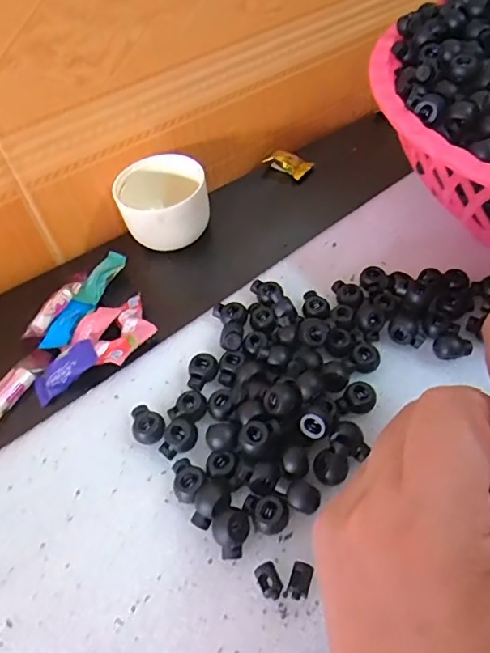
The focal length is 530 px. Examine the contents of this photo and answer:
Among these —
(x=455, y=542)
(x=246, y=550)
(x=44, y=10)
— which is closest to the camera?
(x=455, y=542)

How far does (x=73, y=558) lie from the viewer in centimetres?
28.0

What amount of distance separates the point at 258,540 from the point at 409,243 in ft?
0.755

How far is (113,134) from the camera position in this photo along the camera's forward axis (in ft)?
1.282

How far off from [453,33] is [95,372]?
323 mm

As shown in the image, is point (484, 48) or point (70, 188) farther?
point (70, 188)

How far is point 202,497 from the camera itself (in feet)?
0.907

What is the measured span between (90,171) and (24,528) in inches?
9.66

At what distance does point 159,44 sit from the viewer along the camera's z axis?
1.214ft

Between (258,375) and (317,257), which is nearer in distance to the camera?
(258,375)

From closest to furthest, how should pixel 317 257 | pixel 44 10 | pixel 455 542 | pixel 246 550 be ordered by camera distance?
1. pixel 455 542
2. pixel 246 550
3. pixel 44 10
4. pixel 317 257

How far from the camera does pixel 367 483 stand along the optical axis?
177mm

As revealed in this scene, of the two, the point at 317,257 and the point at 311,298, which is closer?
the point at 311,298

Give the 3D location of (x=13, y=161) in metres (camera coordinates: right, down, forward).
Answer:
(-0.157, -0.113, 0.362)

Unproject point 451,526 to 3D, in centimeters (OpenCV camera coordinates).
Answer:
(5.8, 5.5, 15.1)

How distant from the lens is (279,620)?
25.2cm

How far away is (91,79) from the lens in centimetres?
35.5

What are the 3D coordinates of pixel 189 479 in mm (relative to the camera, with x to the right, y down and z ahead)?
(-28, 77, 285)

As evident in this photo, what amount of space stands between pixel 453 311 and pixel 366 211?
0.115 metres

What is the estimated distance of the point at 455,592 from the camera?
14.8 centimetres

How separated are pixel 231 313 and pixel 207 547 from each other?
137 millimetres

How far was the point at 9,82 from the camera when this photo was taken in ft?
1.076

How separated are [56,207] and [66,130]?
6.0 centimetres
